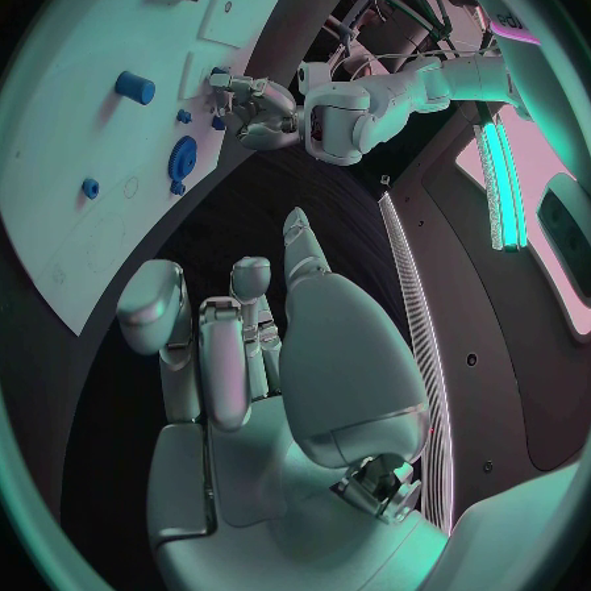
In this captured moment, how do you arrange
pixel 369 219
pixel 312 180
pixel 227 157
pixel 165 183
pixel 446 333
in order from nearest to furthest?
pixel 165 183 → pixel 227 157 → pixel 446 333 → pixel 312 180 → pixel 369 219

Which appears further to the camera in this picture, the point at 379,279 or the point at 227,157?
the point at 379,279

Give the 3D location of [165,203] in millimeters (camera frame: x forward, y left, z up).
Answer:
(238, 222, 124)

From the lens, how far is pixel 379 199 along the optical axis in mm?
2797

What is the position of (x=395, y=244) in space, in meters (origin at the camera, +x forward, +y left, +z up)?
(2.040, -1.292, 0.529)

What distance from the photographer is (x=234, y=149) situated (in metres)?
0.43

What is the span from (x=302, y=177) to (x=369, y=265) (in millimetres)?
891

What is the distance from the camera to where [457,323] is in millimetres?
1069

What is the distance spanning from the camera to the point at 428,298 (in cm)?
139.5

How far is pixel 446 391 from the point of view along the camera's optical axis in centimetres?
95.9

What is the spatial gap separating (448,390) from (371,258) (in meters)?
1.13

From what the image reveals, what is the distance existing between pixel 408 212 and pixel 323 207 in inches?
55.10

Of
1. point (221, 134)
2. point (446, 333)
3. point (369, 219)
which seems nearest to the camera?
point (221, 134)

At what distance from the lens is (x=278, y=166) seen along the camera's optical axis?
1.35 metres

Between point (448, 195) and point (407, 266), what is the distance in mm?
871

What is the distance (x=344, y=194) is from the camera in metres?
1.92

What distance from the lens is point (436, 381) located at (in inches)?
40.22

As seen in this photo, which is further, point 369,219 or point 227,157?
point 369,219

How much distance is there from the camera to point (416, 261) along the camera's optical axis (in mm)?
1658

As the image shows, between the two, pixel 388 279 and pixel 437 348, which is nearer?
pixel 437 348

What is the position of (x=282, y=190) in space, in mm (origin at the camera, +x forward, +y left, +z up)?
(1211, 98, 619)

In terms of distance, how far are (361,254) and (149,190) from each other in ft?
5.01

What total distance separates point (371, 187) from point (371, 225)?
1.21 meters
